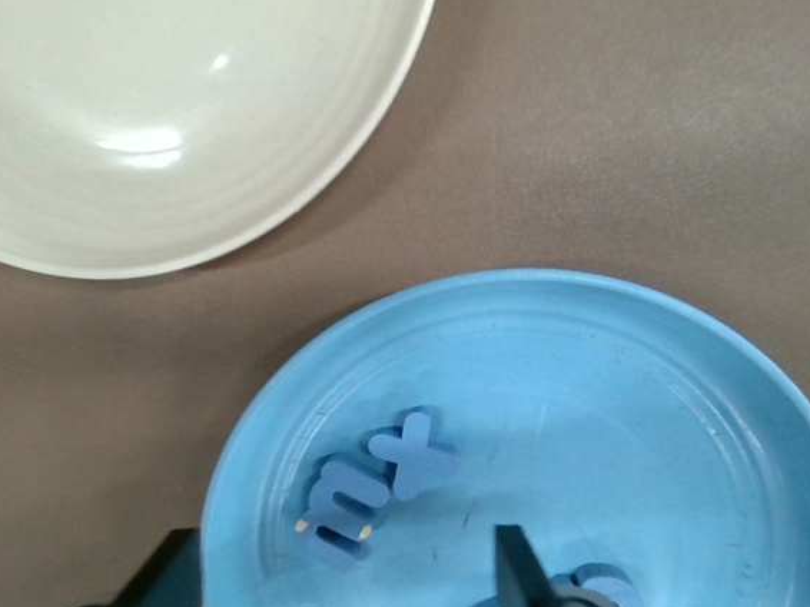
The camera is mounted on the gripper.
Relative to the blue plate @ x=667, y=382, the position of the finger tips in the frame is lower.
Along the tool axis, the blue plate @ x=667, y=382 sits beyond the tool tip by 1cm.
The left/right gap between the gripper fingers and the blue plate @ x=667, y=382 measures 10cm to the right.
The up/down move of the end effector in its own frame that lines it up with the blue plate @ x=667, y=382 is 5cm up.
